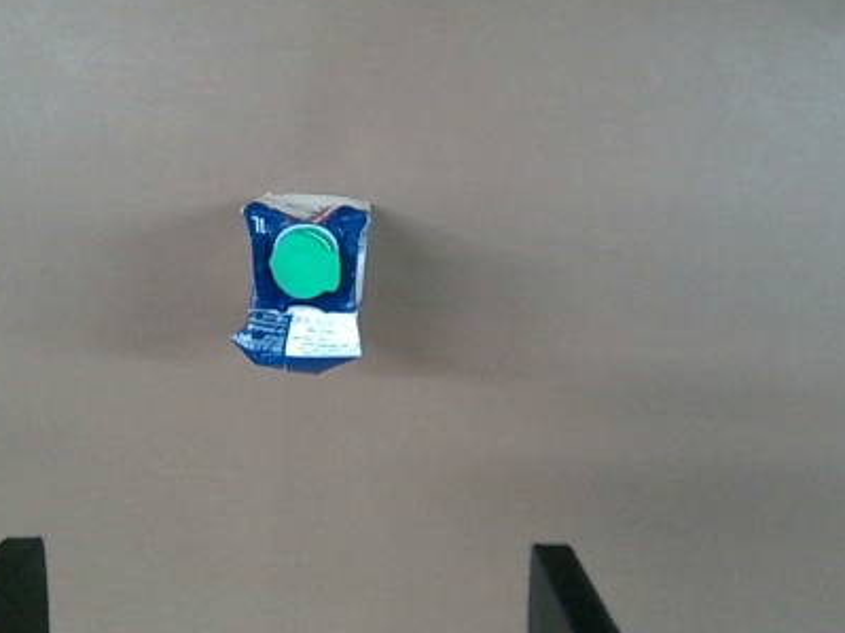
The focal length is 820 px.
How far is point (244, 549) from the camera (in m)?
0.605
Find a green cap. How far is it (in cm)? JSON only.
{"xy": [306, 257], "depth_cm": 37.8}
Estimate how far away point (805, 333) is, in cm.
58.1
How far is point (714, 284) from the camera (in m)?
0.578
